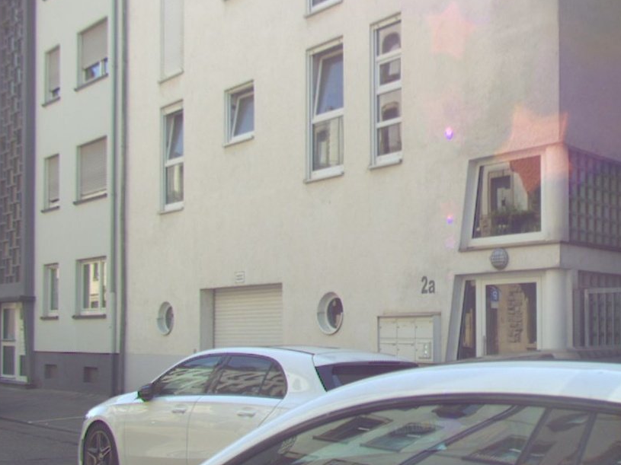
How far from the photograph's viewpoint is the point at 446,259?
10.5m

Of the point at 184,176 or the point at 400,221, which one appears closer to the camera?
the point at 400,221

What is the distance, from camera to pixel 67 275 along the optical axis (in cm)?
2060

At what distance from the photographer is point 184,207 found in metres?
16.3

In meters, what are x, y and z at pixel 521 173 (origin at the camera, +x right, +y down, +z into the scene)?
(3.64, -1.01, 12.86)

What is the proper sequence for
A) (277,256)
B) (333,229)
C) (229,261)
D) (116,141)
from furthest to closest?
(116,141) > (229,261) > (277,256) > (333,229)

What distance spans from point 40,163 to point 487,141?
15509 mm

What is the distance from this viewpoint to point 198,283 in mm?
15659

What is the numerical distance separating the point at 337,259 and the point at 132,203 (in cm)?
728

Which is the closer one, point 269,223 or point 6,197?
point 269,223

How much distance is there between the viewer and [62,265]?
20.9 meters

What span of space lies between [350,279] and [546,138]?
4054 mm

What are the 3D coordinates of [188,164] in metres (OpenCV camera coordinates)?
(-2.39, -1.32, 16.30)

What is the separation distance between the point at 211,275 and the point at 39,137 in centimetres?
950

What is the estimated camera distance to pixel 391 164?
11.5 metres

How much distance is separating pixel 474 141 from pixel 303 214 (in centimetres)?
379

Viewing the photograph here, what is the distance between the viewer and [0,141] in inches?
956

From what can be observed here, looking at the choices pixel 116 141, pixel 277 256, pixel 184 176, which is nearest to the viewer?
pixel 277 256

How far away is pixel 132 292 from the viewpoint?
1784 cm

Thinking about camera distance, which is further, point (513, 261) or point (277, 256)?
point (277, 256)

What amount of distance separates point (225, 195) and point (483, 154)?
6338mm

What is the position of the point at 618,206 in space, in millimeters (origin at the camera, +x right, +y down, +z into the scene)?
(4291, -379, 10155)

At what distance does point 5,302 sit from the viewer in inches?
888
